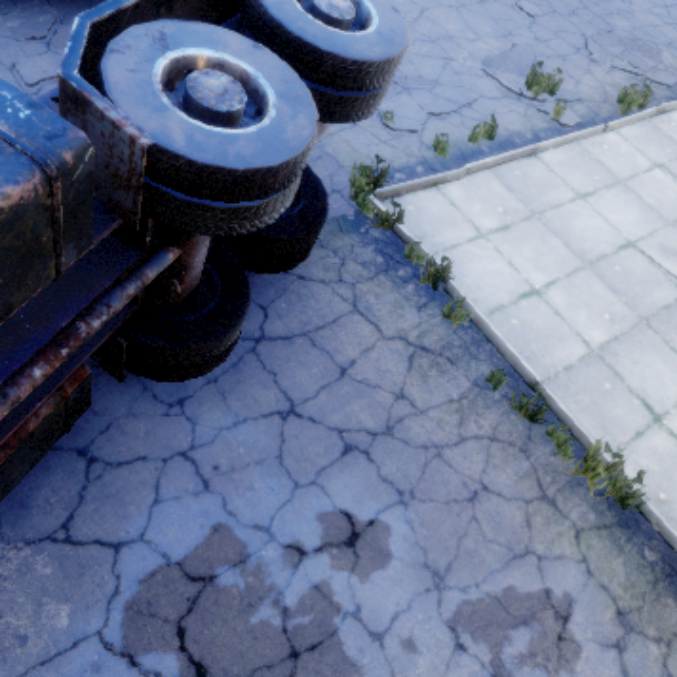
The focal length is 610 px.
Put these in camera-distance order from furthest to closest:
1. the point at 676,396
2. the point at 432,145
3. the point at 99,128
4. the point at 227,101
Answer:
the point at 432,145 → the point at 676,396 → the point at 227,101 → the point at 99,128

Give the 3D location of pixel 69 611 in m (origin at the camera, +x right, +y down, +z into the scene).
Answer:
(-1.84, 1.89, 4.46)

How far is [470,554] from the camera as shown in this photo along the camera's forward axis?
201 inches

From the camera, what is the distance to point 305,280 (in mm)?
6599

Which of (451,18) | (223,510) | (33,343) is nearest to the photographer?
(33,343)

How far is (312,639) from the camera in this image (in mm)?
4556

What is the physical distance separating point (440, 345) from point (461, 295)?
1.88ft

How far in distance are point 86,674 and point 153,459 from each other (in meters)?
1.56

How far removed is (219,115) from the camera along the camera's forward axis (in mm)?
3680

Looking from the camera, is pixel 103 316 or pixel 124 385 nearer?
pixel 103 316

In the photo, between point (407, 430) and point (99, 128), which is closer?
point (99, 128)

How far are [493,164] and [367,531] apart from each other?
5.58m

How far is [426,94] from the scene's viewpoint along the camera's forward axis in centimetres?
921

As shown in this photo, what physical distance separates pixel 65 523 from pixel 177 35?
3.54 metres

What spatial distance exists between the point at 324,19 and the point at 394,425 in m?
3.47

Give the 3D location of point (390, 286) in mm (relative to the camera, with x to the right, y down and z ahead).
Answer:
(608, -586, 6761)

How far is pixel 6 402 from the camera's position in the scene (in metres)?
3.73

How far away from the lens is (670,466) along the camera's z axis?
595 centimetres

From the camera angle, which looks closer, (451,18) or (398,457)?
(398,457)

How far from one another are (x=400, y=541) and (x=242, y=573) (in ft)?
4.24

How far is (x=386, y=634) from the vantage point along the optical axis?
15.2ft

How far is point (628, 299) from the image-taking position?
732 cm

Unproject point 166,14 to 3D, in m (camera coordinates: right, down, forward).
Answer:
(-1.16, -2.24, 4.32)
